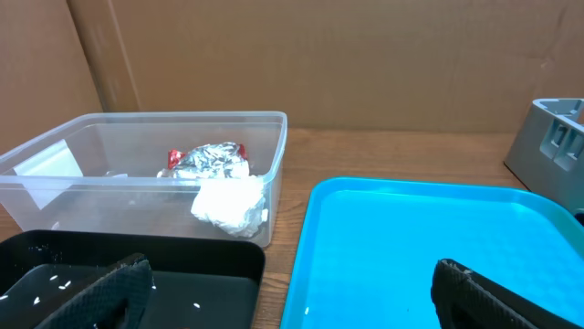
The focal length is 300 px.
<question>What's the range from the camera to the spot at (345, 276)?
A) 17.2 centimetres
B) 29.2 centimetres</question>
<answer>B</answer>
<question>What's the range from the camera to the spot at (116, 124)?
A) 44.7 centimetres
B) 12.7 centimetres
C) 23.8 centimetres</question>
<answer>A</answer>
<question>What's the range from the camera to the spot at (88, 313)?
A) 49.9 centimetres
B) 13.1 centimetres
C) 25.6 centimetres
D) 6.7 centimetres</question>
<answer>D</answer>
